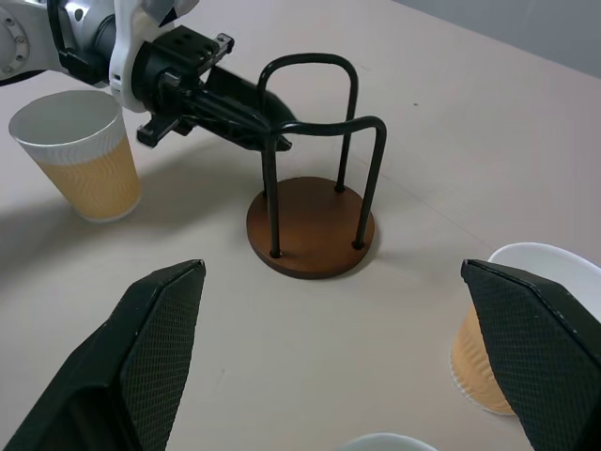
1. Figure out whether point (95, 141) or point (308, 241) is nearer the camera.
Point (95, 141), it seems.
2. How far does point (516, 318) lie from the point of view of this shot?
Approximately 7.9 centimeters.
3. More than 10 centimeters between the camera and point (353, 236)? Write 1 for yes and 0 for no.
1
4. distance camera point (157, 382)
Maybe 7.0 centimeters.
5. Seen from the camera, which is farther off, point (550, 319) or point (423, 219)?
Point (423, 219) is the more distant one.
